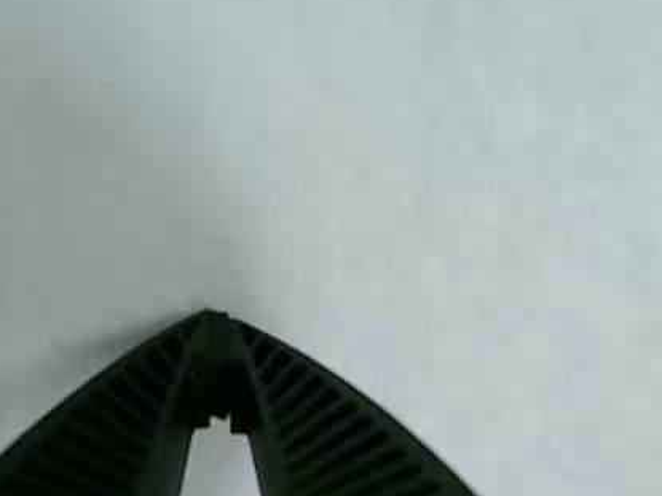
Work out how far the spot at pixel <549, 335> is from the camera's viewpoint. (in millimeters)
That's 135mm.
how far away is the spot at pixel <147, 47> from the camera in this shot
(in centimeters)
The depth is 11.6cm.
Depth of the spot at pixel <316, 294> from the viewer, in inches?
The camera is 5.0in from the spot at pixel <316, 294>.
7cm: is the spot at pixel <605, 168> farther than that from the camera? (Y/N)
Y
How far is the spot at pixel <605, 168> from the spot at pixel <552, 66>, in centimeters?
2.0cm or so.
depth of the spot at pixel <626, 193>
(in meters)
The spot at pixel <626, 193> sits about 0.131m away.
